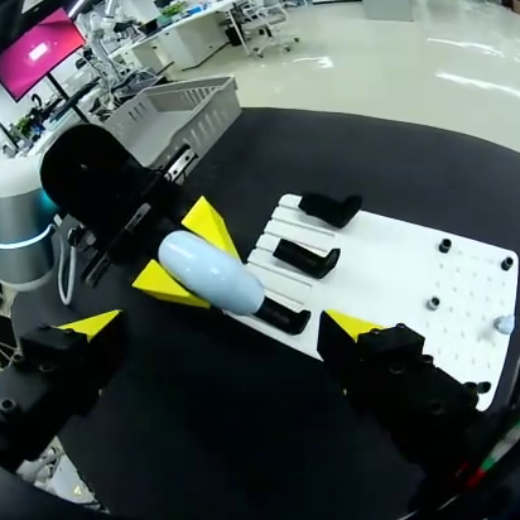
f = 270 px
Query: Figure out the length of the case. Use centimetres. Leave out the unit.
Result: 5.7
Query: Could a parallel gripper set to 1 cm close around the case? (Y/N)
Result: N
